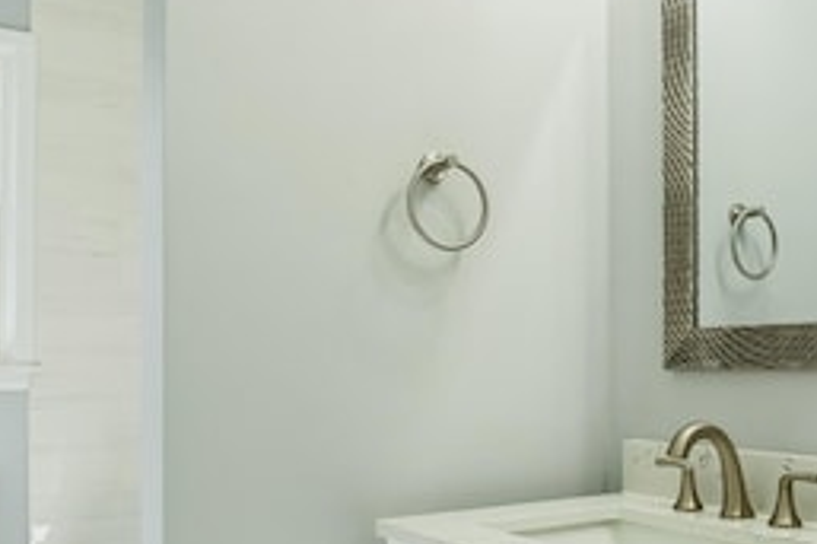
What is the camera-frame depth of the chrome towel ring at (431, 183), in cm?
158.0
